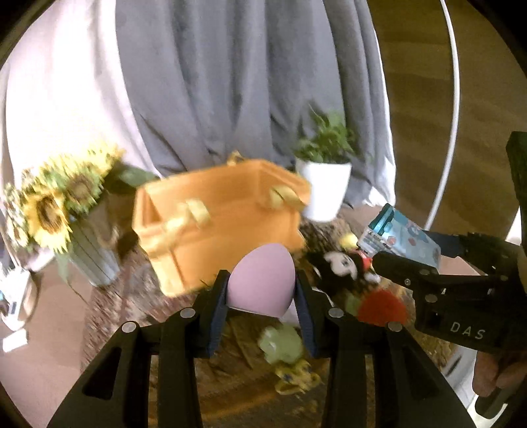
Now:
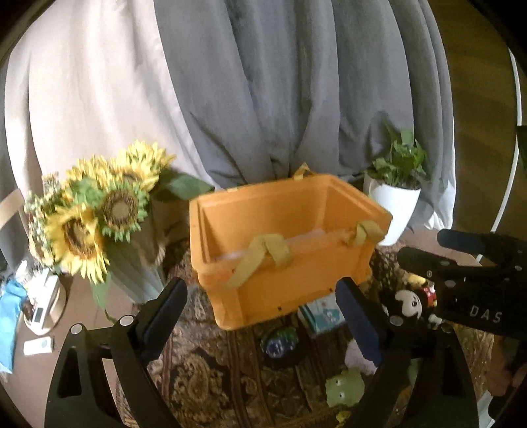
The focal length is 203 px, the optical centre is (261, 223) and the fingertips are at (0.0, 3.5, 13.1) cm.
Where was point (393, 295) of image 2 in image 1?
[322, 256]
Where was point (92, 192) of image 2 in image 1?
[60, 177]
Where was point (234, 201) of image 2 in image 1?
[174, 186]
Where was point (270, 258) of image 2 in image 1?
[193, 219]
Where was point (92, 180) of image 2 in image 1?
[60, 170]
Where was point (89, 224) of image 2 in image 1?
[58, 198]
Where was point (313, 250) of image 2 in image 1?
[230, 212]
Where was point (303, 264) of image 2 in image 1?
[226, 227]
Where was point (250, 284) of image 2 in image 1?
[182, 246]
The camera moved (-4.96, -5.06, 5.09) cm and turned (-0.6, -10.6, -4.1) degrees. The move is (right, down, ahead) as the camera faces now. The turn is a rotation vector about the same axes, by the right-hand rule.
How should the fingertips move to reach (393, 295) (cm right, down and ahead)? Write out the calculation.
Match in image 1: (322, 256)
Lens distortion: too large to triangulate
Depth ≈ 25.6 cm
Right of the camera ≈ 20.9 cm
Down from the camera ≈ 11.3 cm
Offset = (right, down, depth) − fingertips = (20.9, 11.3, 25.6) − (0.0, 3.5, 13.1) = (20.9, 7.8, 12.5) cm
Between the fingers? no
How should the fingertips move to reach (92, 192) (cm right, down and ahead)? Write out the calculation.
Match in image 1: (60, 177)
Lens distortion: too large to triangulate
Depth ≈ 17.1 cm
Right of the camera ≈ -19.6 cm
Down from the camera ≈ -3.5 cm
Offset = (right, down, depth) − fingertips = (-19.6, -3.5, 17.1) − (0.0, 3.5, 13.1) = (-19.6, -7.0, 4.0) cm
Between the fingers? no
